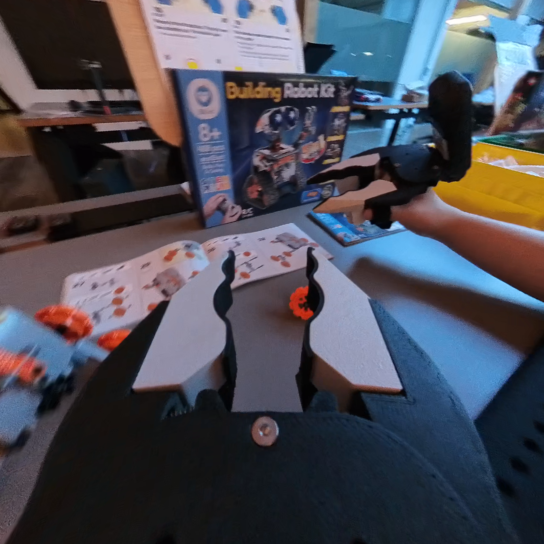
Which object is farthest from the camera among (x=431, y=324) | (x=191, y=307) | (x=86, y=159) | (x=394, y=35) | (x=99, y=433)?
(x=394, y=35)

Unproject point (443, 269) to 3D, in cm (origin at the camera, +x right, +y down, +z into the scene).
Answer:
(26.4, -0.3, 35.1)

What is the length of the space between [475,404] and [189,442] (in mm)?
265

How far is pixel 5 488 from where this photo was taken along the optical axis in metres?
0.155

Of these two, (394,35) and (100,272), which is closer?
(100,272)

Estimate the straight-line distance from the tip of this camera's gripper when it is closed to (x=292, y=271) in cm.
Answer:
18.9

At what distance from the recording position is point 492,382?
0.220 m

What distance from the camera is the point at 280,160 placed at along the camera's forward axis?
0.418m

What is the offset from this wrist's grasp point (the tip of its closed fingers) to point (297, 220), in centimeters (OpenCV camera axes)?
(5.3, -8.9, 30.6)

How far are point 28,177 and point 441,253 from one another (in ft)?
12.717

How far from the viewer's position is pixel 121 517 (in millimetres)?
39

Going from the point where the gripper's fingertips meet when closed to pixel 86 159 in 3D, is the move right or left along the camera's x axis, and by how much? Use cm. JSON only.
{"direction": "left", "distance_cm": 117.6}

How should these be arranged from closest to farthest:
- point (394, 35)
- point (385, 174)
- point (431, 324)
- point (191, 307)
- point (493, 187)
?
point (191, 307) → point (431, 324) → point (385, 174) → point (493, 187) → point (394, 35)

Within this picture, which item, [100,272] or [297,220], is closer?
[100,272]

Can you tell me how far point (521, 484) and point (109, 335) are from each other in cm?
32.2

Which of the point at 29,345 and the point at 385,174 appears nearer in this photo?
the point at 29,345

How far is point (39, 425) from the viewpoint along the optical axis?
0.183 m

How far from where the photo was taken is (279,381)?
215 millimetres

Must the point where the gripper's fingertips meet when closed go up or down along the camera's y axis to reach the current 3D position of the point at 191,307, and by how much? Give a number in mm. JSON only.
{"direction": "down", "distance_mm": 28}

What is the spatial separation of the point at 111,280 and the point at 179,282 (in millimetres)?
100

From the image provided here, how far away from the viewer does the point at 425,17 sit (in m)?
4.443

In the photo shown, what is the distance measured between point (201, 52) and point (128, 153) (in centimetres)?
400.9

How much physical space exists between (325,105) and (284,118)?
86mm

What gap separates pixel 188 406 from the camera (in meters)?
0.066

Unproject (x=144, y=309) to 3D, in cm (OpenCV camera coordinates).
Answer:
(-15.1, 4.5, 27.1)

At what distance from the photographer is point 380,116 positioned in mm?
2304

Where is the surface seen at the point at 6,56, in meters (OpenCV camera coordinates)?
(-3.109, -2.528, 2.677)
